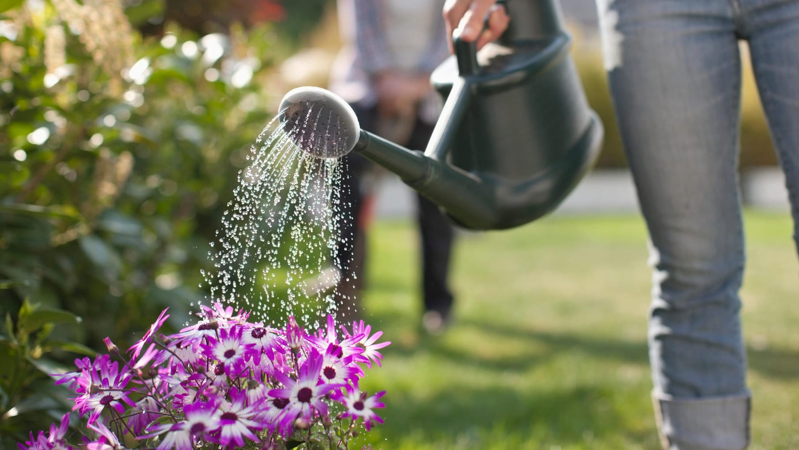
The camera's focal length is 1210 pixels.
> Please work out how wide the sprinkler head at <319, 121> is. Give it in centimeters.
9.5 cm
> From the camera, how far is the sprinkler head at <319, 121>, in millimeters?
1340 mm
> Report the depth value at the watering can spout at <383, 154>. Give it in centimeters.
139.8 cm
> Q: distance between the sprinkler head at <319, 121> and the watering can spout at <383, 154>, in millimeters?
97 mm
